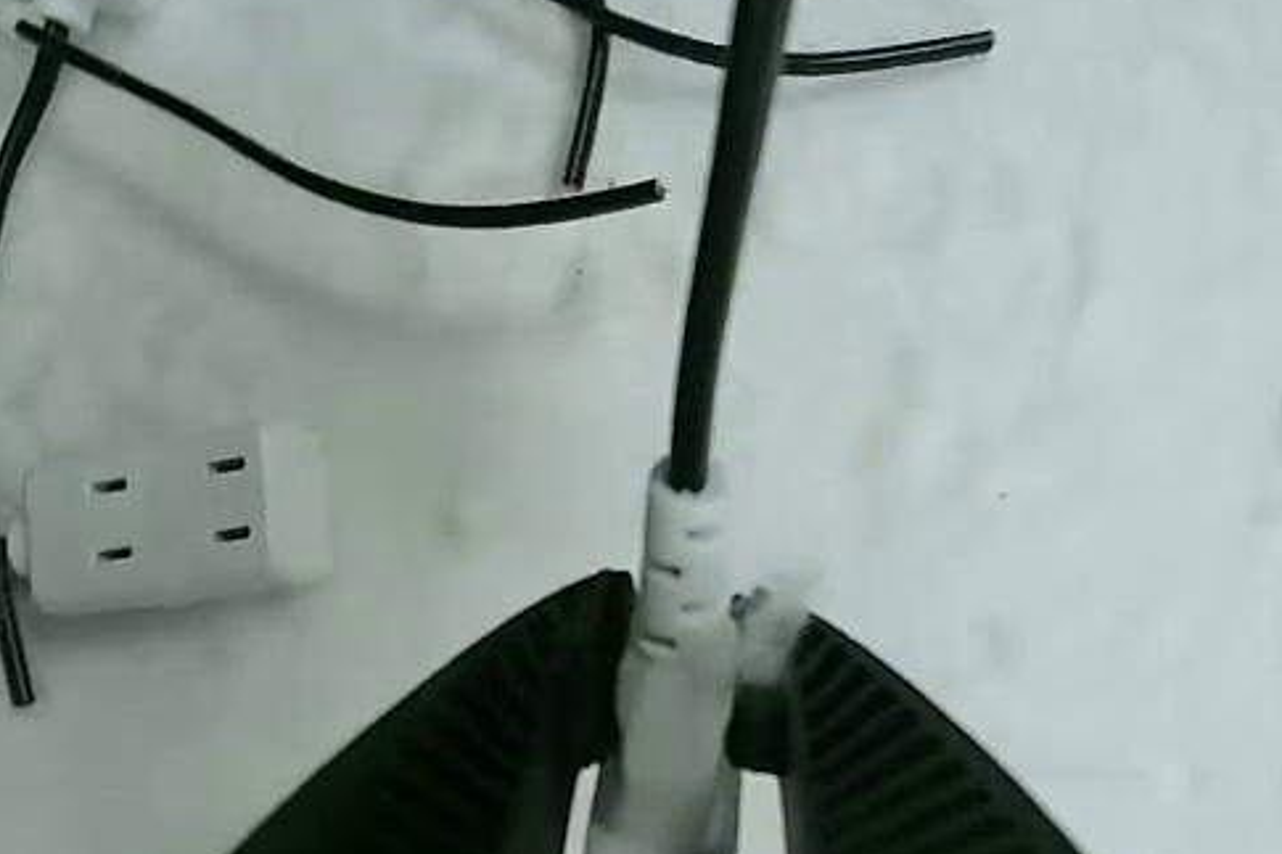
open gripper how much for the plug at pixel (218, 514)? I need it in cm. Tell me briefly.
Width-wise, the plug at pixel (218, 514) comes in at 2.8 centimeters.
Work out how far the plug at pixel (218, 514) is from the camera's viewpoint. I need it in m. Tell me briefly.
The distance from the camera to the plug at pixel (218, 514) is 0.206 meters.
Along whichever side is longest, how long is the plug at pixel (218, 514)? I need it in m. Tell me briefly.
Tip to tip, the plug at pixel (218, 514) measures about 0.056 meters.
